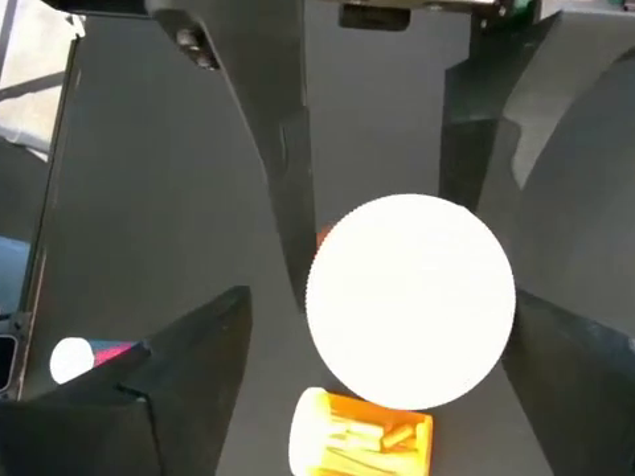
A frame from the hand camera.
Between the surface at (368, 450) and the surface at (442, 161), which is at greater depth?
The surface at (368, 450).
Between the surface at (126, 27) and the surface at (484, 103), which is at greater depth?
The surface at (126, 27).
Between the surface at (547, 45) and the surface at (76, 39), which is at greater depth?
The surface at (76, 39).
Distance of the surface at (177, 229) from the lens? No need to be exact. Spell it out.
Thirty-three centimetres.
